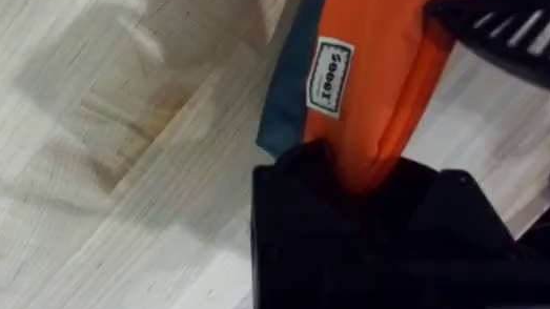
End to end, the small white label spans about 3.3 cm.
The image puts the small white label at a depth of 17.8 cm.
Side to side, the width of the small white label is about 1.8 cm.
